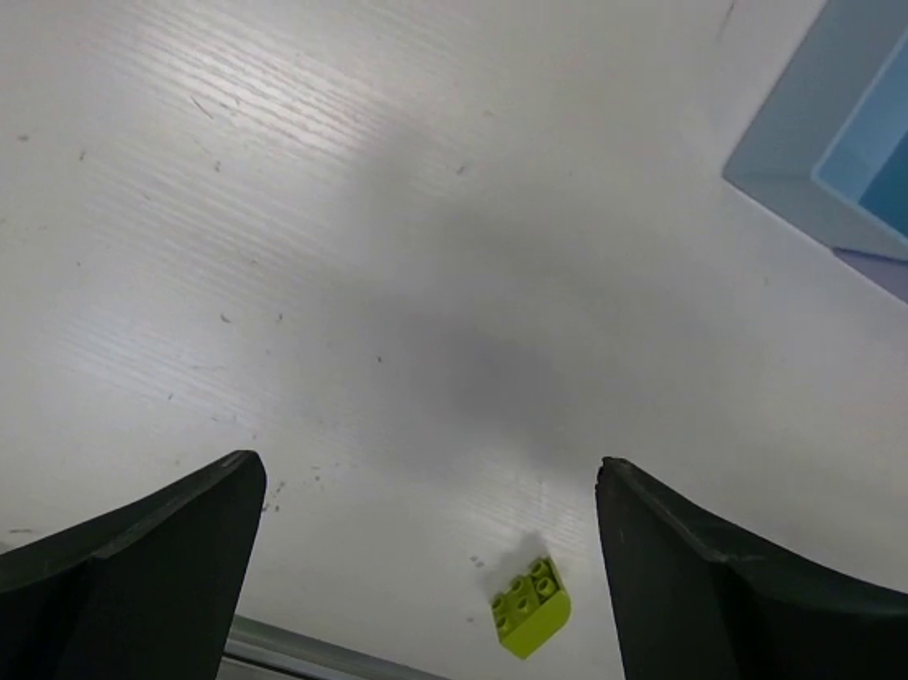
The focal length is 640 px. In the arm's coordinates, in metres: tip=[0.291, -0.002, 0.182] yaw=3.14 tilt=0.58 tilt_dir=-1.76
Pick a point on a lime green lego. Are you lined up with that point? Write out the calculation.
Lime green lego: pixel (533, 610)
Where the gripper would land: (396, 322)
Gap right in the image ≈ 0.070 m
Gap up in the image ≈ -0.156 m
Image right, in the arm's axes = (cos(yaw), sin(yaw)) = (cos(3.14), sin(3.14)) = (-1.000, 0.002)
Image up, in the arm's axes = (-sin(yaw), cos(yaw)) = (-0.002, -1.000)
Move = gap right × image right + gap up × image up = 0.070 × (-1.000, 0.002) + (-0.156) × (-0.002, -1.000) = (-0.070, 0.156) m
Target = tip + move = (0.291, -0.002) + (-0.070, 0.156) = (0.221, 0.154) m
Distance to move = √((-0.070)² + 0.156²) = 0.171 m
Lined up (within 0.02 m)? 0.171 ≥ 0.02, so no
